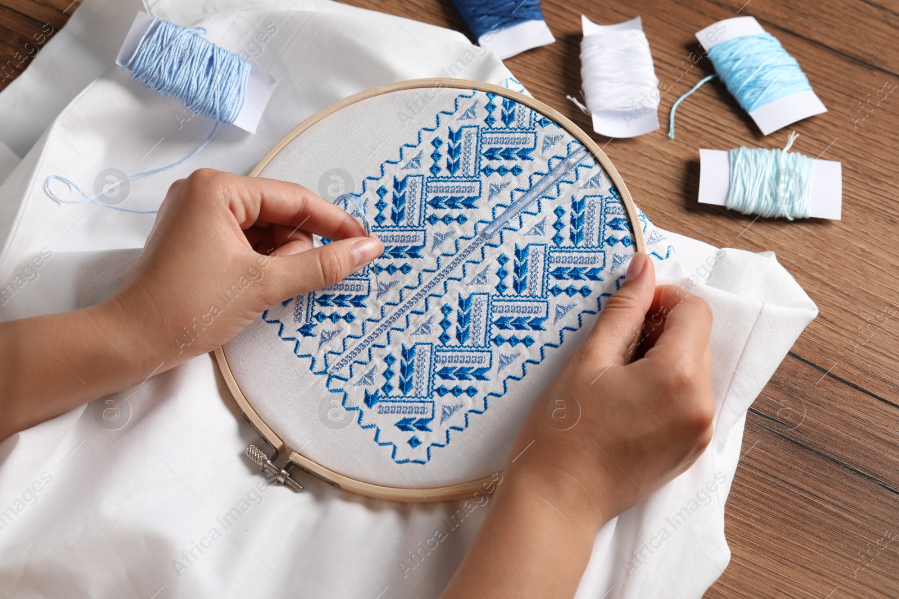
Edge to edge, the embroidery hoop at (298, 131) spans 0.187 m.
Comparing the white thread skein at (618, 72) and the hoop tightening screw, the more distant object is the white thread skein.
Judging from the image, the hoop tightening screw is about 0.030 m long.
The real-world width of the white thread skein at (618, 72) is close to 0.041 m.
